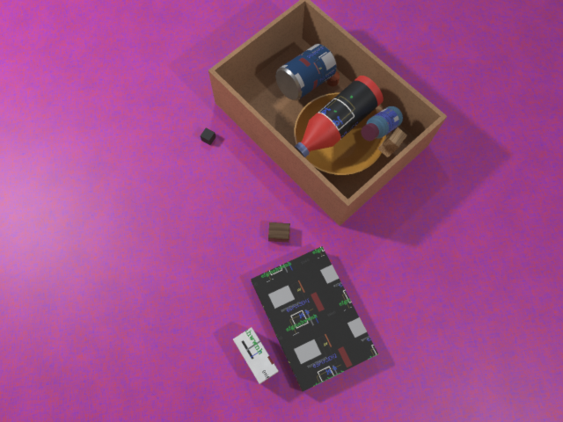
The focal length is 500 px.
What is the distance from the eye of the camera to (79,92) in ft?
3.57

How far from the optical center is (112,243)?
0.98m

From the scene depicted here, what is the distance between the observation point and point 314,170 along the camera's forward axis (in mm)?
904

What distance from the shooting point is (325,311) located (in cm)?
91.1

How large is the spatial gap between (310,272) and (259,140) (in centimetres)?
28.8

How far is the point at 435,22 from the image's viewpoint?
1157 mm

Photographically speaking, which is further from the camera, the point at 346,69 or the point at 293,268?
the point at 346,69

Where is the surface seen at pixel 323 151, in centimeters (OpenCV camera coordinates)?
(8.6, -12.2, 104.1)

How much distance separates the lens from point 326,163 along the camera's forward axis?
1028 millimetres

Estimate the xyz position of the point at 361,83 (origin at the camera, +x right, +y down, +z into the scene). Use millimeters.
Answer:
(154, -245, 967)

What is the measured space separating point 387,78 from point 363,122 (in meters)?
0.10

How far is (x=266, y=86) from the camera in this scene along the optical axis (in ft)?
3.59

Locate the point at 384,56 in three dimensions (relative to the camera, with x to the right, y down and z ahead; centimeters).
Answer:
(22.9, -34.3, 112.5)

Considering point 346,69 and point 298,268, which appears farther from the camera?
point 346,69

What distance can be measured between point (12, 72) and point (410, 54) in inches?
35.07

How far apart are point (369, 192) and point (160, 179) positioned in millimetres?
421

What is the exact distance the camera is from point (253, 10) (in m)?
1.16

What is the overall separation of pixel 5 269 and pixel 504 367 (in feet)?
3.12

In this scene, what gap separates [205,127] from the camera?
106.3 centimetres

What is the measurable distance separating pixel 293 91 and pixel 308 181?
0.19m
